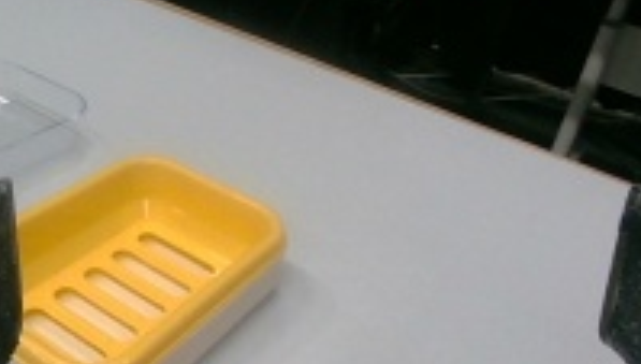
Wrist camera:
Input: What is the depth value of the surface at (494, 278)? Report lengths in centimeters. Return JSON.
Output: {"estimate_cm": 36.5}
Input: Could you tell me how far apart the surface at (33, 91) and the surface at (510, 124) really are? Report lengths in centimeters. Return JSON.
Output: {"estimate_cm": 163.7}
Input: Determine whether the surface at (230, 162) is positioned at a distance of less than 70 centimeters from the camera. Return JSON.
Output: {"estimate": true}
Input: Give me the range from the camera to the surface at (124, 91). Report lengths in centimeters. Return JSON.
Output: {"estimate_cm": 46.6}
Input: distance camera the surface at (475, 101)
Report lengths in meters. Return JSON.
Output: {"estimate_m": 2.024}
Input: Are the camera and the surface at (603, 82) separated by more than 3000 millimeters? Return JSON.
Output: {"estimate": false}
